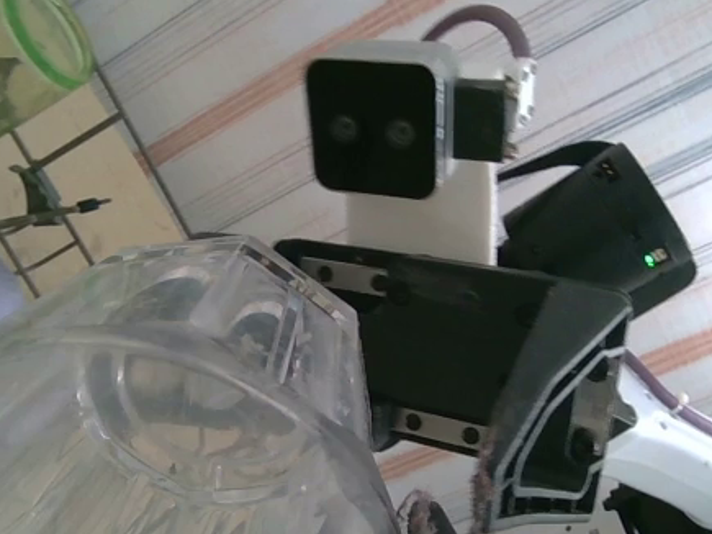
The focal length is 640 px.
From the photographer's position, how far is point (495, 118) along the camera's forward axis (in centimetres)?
19.1

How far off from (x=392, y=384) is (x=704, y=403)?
0.75 meters

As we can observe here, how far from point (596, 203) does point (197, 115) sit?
2.076 feet

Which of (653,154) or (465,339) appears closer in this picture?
(465,339)

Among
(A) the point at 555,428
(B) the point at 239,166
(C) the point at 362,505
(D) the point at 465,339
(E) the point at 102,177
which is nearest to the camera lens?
(C) the point at 362,505

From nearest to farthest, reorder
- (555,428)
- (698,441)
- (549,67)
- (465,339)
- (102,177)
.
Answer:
(555,428), (465,339), (698,441), (102,177), (549,67)

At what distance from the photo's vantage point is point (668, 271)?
24.8 centimetres

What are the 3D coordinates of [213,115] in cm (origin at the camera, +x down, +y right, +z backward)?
(-18.3, -17.3, -79.3)

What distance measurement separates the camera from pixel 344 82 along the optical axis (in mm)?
186

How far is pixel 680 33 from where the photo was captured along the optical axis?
0.70 m

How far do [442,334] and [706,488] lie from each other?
28.2cm

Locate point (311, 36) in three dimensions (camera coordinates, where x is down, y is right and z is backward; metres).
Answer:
(-0.263, -0.050, -0.753)

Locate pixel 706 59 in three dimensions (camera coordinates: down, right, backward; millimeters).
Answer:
(-227, 384, -700)

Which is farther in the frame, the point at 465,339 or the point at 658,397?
the point at 658,397

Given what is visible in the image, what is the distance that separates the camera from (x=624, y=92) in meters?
0.72

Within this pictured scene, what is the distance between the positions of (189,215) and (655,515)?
630 mm

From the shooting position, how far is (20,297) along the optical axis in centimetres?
28.7

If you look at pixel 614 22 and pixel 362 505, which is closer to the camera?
pixel 362 505

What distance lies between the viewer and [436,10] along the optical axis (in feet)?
2.38

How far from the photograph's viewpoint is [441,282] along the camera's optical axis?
19.5cm

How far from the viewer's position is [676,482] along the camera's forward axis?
36.5cm

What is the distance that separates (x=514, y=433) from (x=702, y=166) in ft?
2.37

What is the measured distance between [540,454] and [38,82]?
0.32m
